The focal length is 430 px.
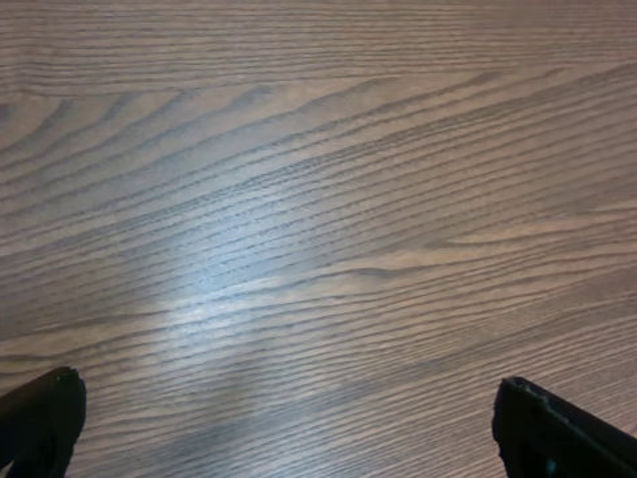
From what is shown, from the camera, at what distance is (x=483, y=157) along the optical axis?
0.33 meters

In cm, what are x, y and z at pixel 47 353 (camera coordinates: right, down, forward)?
(-13.5, 5.7, 20.6)

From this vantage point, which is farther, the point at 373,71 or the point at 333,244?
the point at 373,71

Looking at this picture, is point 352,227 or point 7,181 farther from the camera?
point 352,227

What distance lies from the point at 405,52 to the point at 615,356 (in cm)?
27.9

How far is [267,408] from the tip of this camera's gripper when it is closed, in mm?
160

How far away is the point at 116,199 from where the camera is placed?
8.99 inches

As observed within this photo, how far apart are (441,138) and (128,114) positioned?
8.24 inches

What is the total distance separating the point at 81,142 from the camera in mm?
226

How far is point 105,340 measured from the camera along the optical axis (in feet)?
0.71

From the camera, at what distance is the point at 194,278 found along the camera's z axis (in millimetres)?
237

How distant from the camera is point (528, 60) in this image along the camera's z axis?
0.36m

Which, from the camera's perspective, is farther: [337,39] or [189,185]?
[337,39]

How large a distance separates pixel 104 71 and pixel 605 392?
1.335 ft

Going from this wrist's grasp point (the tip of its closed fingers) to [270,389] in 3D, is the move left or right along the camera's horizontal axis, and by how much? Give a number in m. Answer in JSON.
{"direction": "left", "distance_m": 0.021}

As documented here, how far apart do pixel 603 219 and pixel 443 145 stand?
0.511 feet

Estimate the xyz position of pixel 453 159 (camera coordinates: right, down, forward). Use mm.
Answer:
(96, -56, 314)

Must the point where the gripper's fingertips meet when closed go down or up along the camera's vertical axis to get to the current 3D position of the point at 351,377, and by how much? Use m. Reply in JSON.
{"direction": "down", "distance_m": 0.050}

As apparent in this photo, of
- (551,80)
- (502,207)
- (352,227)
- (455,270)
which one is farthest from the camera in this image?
(551,80)

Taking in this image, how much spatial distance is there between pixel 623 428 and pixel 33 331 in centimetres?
40.2

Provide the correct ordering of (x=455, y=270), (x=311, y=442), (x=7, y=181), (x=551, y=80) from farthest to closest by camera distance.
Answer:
(x=551, y=80) → (x=455, y=270) → (x=311, y=442) → (x=7, y=181)

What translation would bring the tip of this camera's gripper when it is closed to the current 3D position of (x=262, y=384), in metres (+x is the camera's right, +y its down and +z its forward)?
(-0.025, 0.048, 0.147)

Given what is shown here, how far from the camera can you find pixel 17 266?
0.21m

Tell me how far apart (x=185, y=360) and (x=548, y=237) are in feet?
0.91

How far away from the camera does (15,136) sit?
215 millimetres

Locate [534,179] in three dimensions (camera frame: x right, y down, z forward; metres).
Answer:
(0.165, -0.045, 0.340)

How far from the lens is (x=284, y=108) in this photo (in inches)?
10.74
